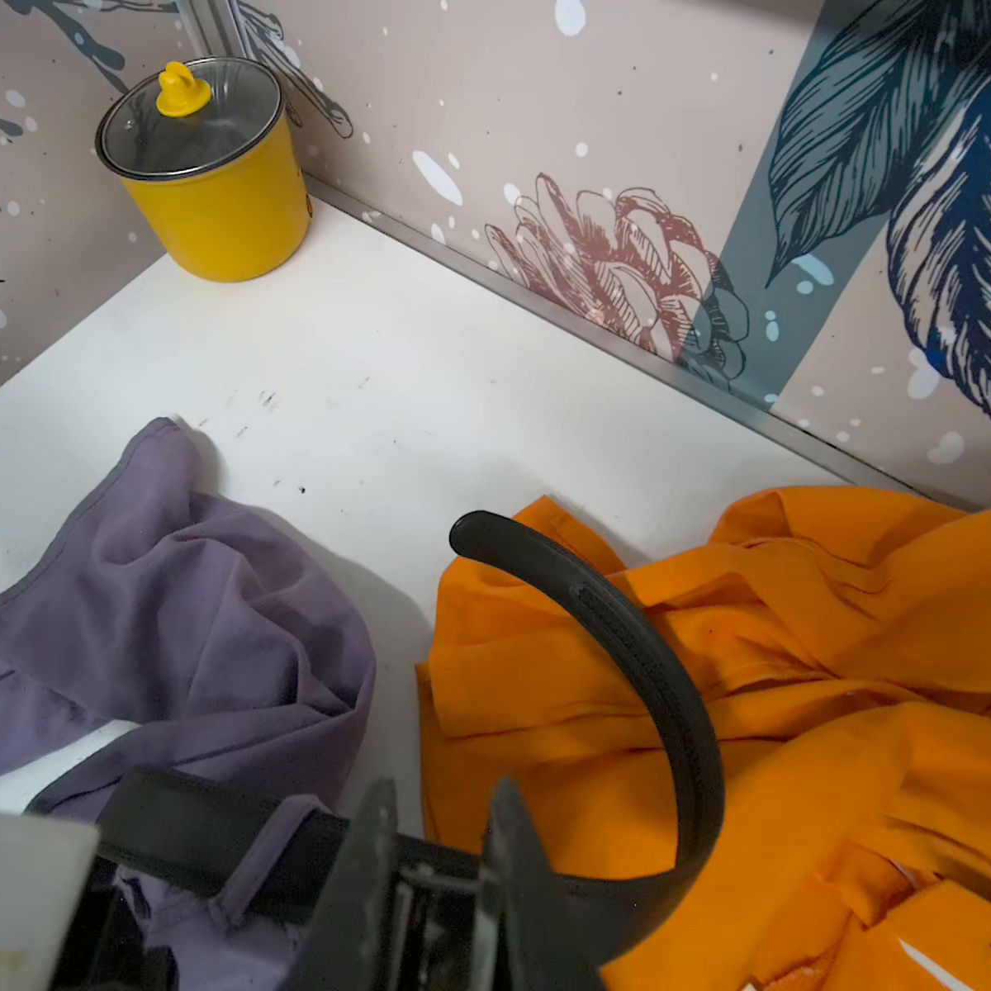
**Question:** Does the part of the orange trousers seen at x=896, y=685 lie within pixel columns 0 to width / 2?
[a] no [b] yes
**Answer:** [a] no

**Question:** If the camera had to dodge the soft purple garment seen at x=184, y=617, which way should it dodge, right or left?
[a] right [b] left
**Answer:** [a] right

